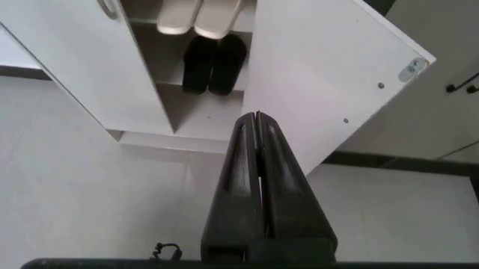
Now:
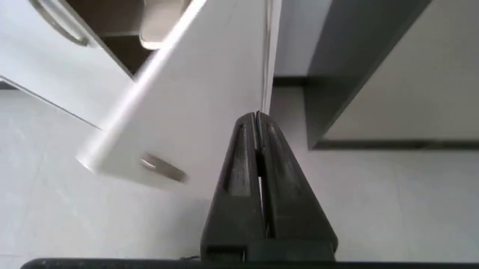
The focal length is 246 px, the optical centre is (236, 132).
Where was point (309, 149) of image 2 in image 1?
hidden
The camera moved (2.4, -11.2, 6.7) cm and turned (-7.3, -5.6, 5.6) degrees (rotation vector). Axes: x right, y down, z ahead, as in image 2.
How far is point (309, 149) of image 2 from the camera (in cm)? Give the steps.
Match in image 1: hidden, so can't triangulate
Estimated depth: about 102.7 cm
